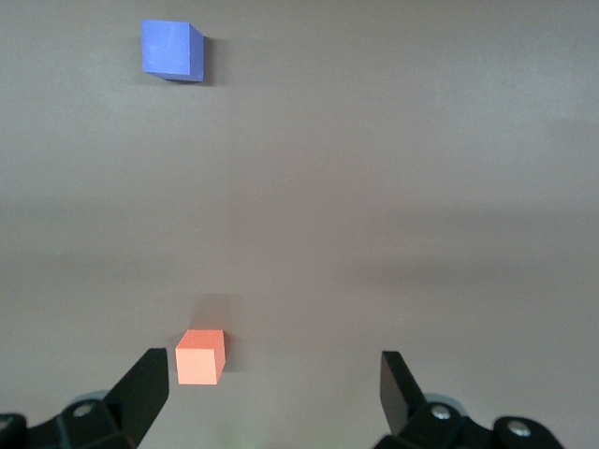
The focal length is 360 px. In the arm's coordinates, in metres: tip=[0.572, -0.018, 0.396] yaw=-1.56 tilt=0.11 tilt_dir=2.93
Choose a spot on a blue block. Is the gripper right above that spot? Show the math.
Blue block: pixel (171, 44)
Where the gripper would land: (298, 207)
Offset right in the image: about -0.152 m
Offset up in the image: about 0.218 m
Image right, in the arm's axes = (cos(yaw), sin(yaw)) = (cos(-1.56), sin(-1.56)) = (0.011, -1.000)
Image up, in the arm's axes = (-sin(yaw), cos(yaw)) = (1.000, 0.011)
Move = offset right * image right + offset up * image up = -0.152 * (0.011, -1.000) + 0.218 * (1.000, 0.011) = (0.216, 0.154) m
New position = tip + move = (0.572, -0.018) + (0.216, 0.154) = (0.788, 0.136) m
Length of the move = sqrt(0.216^2 + 0.154^2) = 0.265 m
Lined up (within 0.02 m)? 0.265 >= 0.02, so no
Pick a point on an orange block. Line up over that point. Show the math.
Orange block: pixel (200, 348)
Where the gripper would land: (298, 207)
Offset right in the image: about -0.152 m
Offset up in the image: about -0.208 m
Image right, in the arm's axes = (cos(yaw), sin(yaw)) = (cos(-1.56), sin(-1.56)) = (0.011, -1.000)
Image up, in the arm's axes = (-sin(yaw), cos(yaw)) = (1.000, 0.011)
Move = offset right * image right + offset up * image up = -0.152 * (0.011, -1.000) + (-0.208) * (1.000, 0.011) = (-0.210, 0.150) m
New position = tip + move = (0.572, -0.018) + (-0.210, 0.150) = (0.362, 0.132) m
Length of the move = sqrt((-0.210)^2 + 0.150^2) = 0.258 m
Lined up before the move (within 0.02 m)? 0.258 >= 0.02, so no
